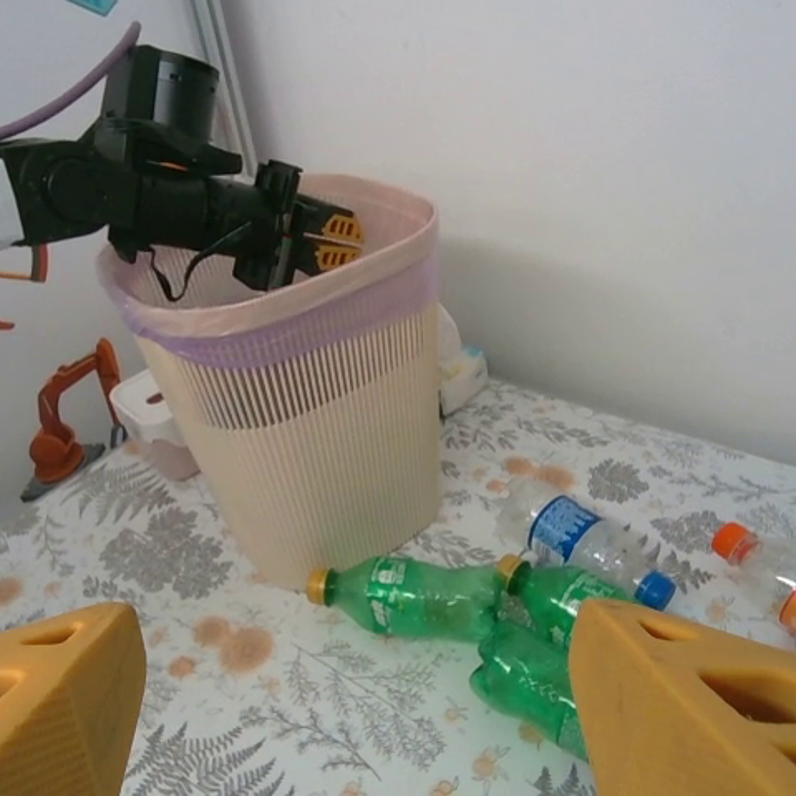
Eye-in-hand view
fingertips to the pale pink-and-beige ribbed bin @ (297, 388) along approach axis = 34.9 cm
L/R offset from the gripper to the pale pink-and-beige ribbed bin = left 4.0 cm
the green bottle @ (408, 597) left/right of gripper = right
